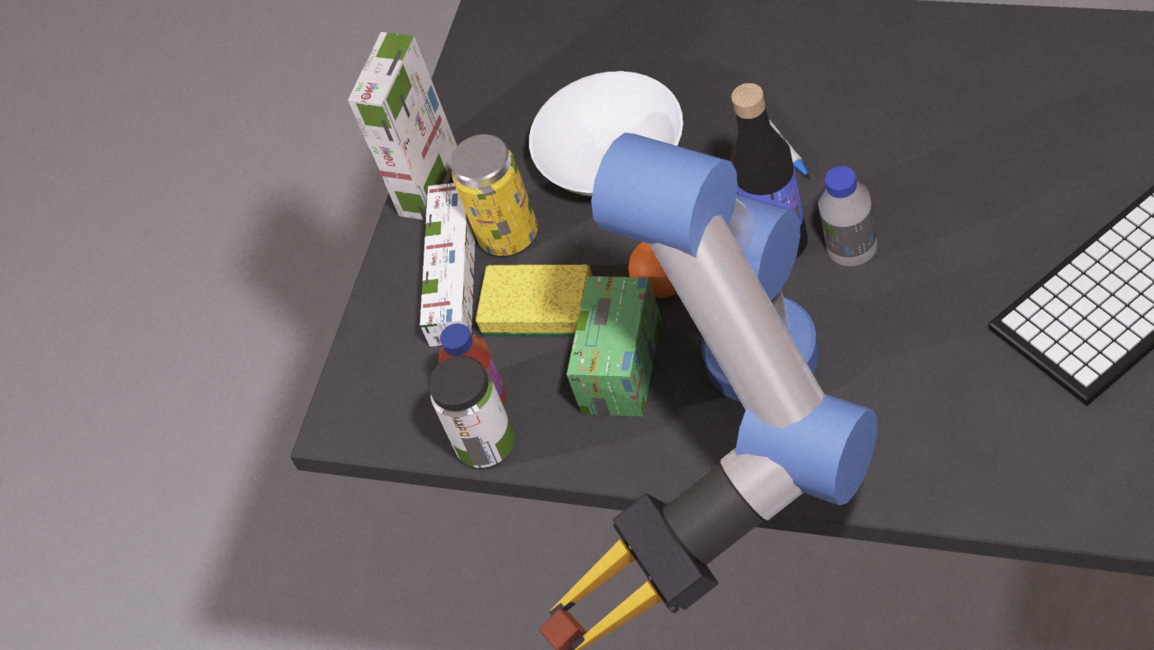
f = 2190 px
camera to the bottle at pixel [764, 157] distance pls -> 7.0 ft
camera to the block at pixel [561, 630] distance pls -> 6.3 ft
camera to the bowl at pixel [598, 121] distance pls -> 7.9 ft
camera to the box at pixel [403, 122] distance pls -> 7.5 ft
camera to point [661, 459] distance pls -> 7.0 ft
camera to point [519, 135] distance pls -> 7.9 ft
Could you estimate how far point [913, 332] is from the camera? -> 7.1 ft
